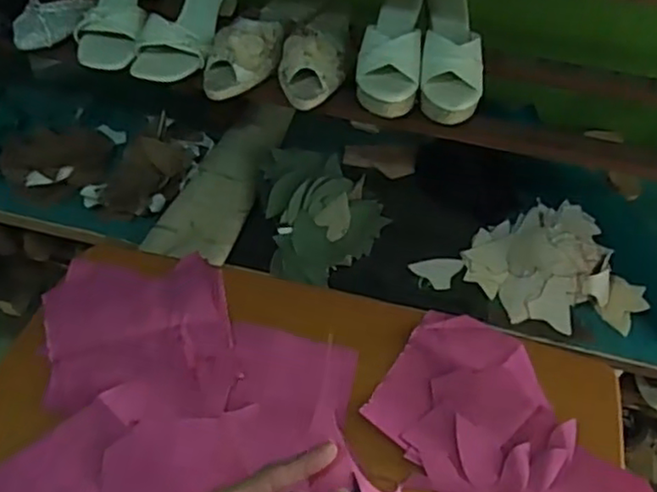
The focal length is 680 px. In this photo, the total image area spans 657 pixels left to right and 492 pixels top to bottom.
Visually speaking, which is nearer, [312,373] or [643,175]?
[312,373]

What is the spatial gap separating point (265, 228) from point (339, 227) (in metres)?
0.114

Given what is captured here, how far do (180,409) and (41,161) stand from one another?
21.94 inches

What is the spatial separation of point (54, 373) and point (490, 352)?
52.8cm

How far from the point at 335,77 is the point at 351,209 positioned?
0.241 m

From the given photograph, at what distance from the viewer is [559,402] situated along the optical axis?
32.78 inches

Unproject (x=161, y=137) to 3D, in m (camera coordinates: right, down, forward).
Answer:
(-0.278, -0.182, 1.159)

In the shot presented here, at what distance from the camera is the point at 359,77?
883 millimetres

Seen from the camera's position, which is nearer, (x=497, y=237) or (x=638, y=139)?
(x=497, y=237)

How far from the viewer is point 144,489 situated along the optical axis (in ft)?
2.415

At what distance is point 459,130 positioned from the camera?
897 millimetres

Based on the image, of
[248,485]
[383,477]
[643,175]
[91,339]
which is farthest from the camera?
[643,175]

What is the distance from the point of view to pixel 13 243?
4.408 ft

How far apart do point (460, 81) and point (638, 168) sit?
489 mm

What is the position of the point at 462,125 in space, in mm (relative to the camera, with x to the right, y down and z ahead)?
(179, -159, 892)

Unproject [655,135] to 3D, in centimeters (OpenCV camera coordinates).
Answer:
(58.1, -19.6, 117.5)

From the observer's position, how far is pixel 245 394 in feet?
2.653

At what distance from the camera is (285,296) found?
912 mm

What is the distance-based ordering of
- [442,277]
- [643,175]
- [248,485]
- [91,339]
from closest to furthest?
[248,485] < [91,339] < [442,277] < [643,175]

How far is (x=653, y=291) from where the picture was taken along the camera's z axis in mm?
976

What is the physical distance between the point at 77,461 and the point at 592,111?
100.6 cm

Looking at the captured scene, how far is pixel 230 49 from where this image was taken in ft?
2.976

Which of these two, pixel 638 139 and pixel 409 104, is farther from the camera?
pixel 638 139
